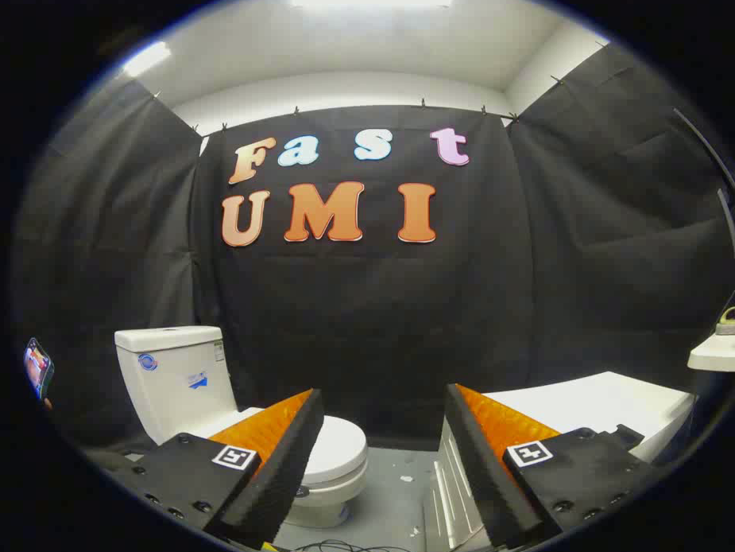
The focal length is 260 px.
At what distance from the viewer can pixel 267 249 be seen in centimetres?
127.1

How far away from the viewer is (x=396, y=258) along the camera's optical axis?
1.186 m

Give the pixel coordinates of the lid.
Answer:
[340,445]

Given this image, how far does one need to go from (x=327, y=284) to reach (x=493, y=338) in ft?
2.758

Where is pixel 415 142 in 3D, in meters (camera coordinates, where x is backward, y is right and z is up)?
(-1.238, 0.245, 0.843)

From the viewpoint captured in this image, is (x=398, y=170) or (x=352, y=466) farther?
(x=398, y=170)

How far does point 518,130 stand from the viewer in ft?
3.700

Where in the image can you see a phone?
(37, 367)

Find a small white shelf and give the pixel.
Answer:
(721, 353)

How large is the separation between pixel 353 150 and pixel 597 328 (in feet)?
5.002

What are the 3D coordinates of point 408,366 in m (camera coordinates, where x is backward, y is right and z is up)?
(-1.135, 0.189, -0.482)

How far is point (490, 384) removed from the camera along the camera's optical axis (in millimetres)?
1077

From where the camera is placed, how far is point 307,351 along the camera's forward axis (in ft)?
3.953

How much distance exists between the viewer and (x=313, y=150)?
1.295m

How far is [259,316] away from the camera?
1261 mm

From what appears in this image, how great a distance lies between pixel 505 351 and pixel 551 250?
60.1cm

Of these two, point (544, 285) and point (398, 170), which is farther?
point (398, 170)

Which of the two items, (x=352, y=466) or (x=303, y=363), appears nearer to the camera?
(x=352, y=466)

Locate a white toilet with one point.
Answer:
(327,483)

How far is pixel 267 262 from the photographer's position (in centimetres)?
126.6

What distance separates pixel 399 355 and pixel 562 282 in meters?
0.858
